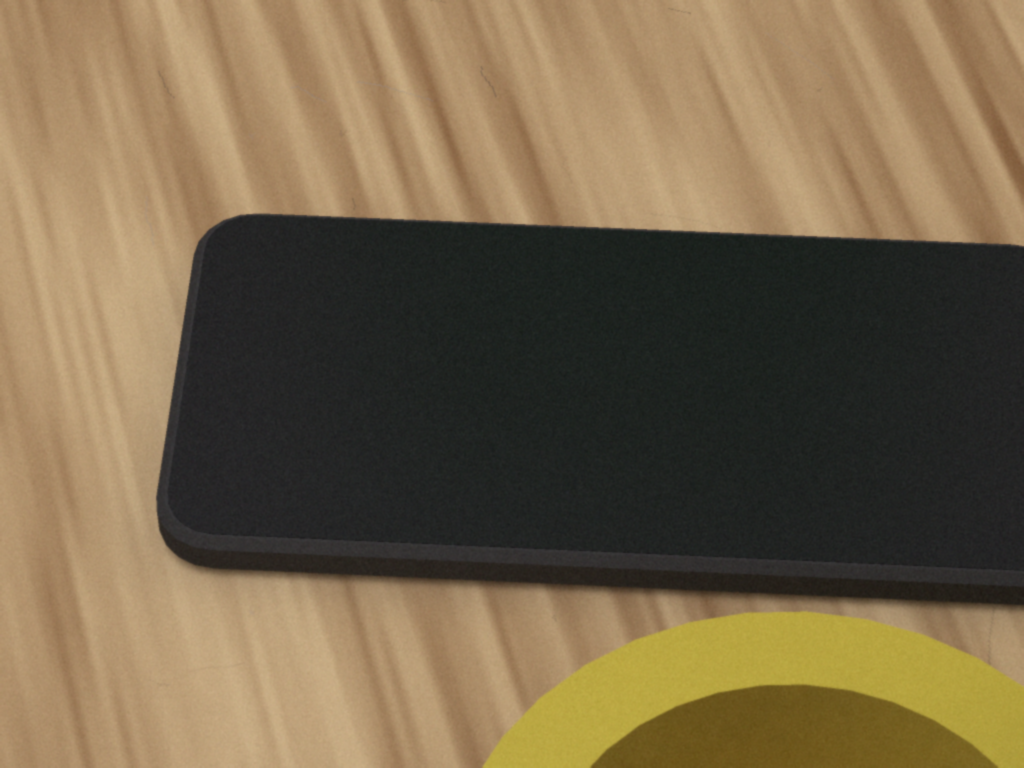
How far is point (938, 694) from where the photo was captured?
0.511 meters

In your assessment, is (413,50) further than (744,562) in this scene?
Yes

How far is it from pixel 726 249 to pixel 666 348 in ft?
0.081

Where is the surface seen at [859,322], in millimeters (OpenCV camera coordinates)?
(58, -10, 578)

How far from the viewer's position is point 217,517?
1.813 ft

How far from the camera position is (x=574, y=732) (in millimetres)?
507

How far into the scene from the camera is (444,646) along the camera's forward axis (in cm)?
54.6

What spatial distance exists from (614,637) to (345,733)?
0.046 meters

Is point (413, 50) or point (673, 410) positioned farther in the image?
point (413, 50)

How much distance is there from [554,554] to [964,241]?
0.103 m

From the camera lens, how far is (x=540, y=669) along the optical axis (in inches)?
21.40

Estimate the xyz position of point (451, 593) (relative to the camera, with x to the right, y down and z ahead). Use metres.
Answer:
(-0.010, 0.034, 0.553)

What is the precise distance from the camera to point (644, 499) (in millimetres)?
555

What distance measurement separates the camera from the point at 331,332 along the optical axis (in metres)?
0.577

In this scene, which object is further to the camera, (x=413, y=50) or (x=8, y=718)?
(x=413, y=50)

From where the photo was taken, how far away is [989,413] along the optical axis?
566 millimetres

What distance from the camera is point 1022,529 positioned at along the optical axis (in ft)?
1.806

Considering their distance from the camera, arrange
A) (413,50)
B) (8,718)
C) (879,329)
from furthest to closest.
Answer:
(413,50) → (879,329) → (8,718)

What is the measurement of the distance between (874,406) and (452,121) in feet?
0.333

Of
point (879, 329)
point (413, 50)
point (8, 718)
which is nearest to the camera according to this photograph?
point (8, 718)

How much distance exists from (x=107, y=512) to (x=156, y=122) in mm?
88

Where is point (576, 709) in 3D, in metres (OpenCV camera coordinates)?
(0.010, 0.048, 0.510)

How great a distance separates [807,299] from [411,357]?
6.8 cm
